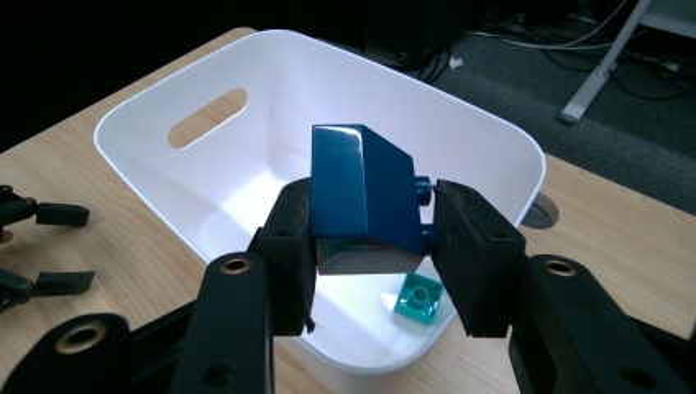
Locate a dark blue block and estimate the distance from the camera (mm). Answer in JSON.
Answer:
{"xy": [361, 192], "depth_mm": 88}

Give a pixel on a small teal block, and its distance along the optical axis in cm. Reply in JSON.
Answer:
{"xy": [419, 301], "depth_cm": 28.2}

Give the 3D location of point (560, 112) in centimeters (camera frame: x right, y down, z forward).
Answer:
(83.5, -33.4, 137.8)

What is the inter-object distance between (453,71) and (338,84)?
1.494 meters

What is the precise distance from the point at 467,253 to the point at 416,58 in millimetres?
1660

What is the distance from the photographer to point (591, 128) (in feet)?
4.496

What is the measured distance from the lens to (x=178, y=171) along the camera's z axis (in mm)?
315

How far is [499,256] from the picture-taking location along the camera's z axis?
7.3cm

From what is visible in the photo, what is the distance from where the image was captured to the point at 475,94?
5.006 ft

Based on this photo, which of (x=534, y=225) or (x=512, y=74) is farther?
(x=512, y=74)

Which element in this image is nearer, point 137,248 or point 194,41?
point 137,248

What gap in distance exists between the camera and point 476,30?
1.833 metres

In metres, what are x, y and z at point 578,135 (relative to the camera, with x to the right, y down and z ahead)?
(0.889, -0.240, 1.353)

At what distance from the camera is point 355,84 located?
294mm

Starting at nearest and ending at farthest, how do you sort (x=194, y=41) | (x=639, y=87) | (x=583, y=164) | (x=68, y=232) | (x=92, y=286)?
(x=92, y=286), (x=68, y=232), (x=194, y=41), (x=583, y=164), (x=639, y=87)

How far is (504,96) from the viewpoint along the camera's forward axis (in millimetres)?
1507

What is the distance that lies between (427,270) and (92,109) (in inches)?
19.57

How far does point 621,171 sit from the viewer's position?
124.2 cm
